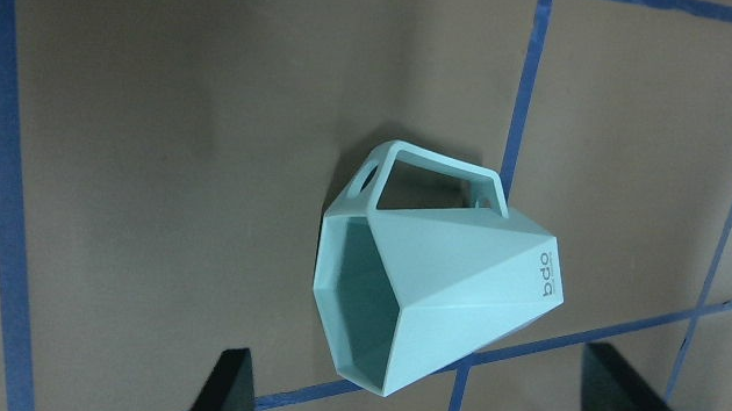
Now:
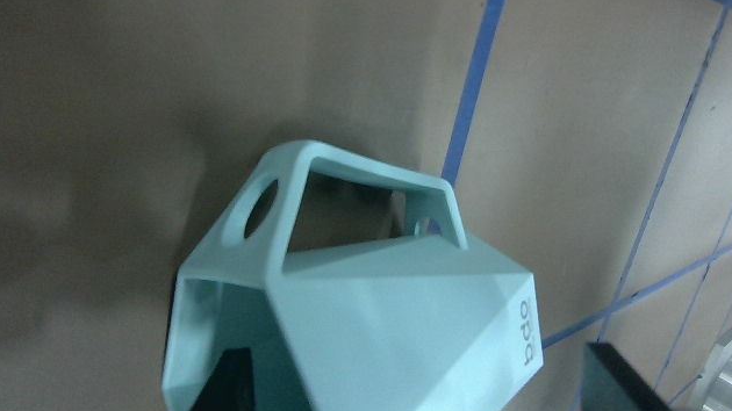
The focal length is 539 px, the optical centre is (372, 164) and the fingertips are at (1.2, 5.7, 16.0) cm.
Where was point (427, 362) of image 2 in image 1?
[461, 268]
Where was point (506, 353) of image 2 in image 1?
[525, 281]
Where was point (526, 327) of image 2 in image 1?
[546, 271]
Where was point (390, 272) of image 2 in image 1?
[445, 220]
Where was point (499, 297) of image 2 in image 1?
[522, 245]
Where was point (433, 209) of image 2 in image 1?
[486, 191]
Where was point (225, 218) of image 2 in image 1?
[350, 185]
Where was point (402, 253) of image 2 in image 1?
[458, 213]
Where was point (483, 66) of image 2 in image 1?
[529, 95]
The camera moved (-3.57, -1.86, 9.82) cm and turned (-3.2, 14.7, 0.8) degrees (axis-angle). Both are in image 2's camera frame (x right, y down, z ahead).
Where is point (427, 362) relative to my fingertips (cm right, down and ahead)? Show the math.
Same point in image 1: (461, 268)
Lens distortion: small
With the camera's turn undone = (461, 268) rotated by (3.2, -14.7, -0.8) degrees = (323, 236)
Disparity in y = 236 - 362 = -126 px
Pixels from centre = 236 - 164 = 72 px
Depth = (focal length · move down - pixels from centre · move ahead) / disparity = (539 · (-1.86) - 72 · 9.82) / (-126) = (-1002.54 - 707.04) / (-126) = -1709.58 / (-126) = 13.6 cm
Right of the camera = (x - centre x) · depth / focal length = (427 - 372) · 13.6 / 539 = 1.4 cm
Down from the camera = (y - centre y) · depth / focal length = (362 - 164) · 13.6 / 539 = 5.0 cm
From the fingertips = (right, down, depth) - fingertips = (1.4, 5.0, 13.6) - (1.2, 5.7, 16.0) = (0.2, -0.7, -2.4) cm
Between the fingers? maybe
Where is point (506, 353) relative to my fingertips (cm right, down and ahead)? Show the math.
Same point in image 1: (525, 281)
Lens distortion: small
With the camera's turn undone = (525, 281) rotated by (3.2, -14.7, -0.8) degrees = (383, 245)
Disparity in x = 383 - 506 = -123 px
Pixels from centre = 383 - 372 = 11 px
Depth = (focal length · move right - pixels from centre · move ahead) / disparity = (539 · (-3.57) - 11 · 9.82) / (-123) = (-1924.23 - 108.02) / (-123) = -2032.25 / (-123) = 16.5 cm
Right of the camera = (x - centre x) · depth / focal length = (506 - 372) · 16.5 / 539 = 4.1 cm
Down from the camera = (y - centre y) · depth / focal length = (353 - 164) · 16.5 / 539 = 5.8 cm
From the fingertips = (right, down, depth) - fingertips = (4.1, 5.8, 16.5) - (1.2, 5.7, 16.0) = (2.9, 0.1, 0.5) cm
Between the fingers? maybe
